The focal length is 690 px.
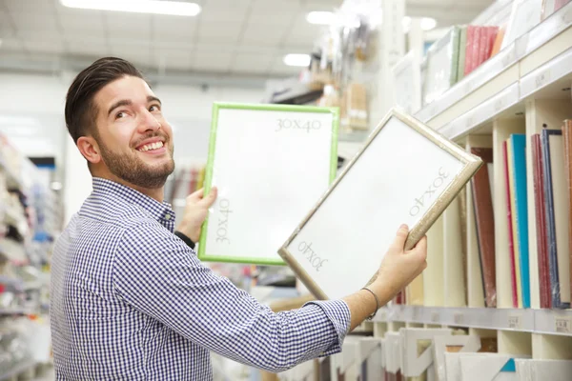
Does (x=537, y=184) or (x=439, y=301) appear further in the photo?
(x=439, y=301)

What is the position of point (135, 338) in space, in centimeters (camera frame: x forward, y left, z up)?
(146, 32, -32)

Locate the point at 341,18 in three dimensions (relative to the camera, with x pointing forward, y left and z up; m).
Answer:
(3.62, -0.29, 0.91)

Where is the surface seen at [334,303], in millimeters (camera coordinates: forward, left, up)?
(1439, -101, -237)

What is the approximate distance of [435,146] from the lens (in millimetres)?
1581

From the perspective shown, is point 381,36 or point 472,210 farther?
point 381,36

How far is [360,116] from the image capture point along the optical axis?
3357 mm

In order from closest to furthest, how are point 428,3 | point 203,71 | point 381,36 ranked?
point 381,36, point 428,3, point 203,71

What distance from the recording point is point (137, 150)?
171 centimetres

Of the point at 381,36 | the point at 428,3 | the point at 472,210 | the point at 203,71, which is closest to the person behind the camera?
the point at 472,210

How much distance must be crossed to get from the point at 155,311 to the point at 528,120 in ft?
3.04

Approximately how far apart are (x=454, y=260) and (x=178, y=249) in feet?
3.08

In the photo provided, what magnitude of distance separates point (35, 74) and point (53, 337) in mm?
9816

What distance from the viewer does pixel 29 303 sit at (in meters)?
8.04

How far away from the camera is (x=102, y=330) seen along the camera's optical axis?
146cm

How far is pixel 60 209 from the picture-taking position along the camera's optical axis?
35.1 ft

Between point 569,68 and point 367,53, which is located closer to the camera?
point 569,68

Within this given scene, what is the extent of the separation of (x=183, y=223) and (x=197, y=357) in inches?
27.1

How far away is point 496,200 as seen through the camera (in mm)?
1727

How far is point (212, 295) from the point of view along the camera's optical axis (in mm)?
1407

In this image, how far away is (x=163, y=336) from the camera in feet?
4.89

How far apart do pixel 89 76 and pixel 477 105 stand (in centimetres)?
100

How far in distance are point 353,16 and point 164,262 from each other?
2.29 m
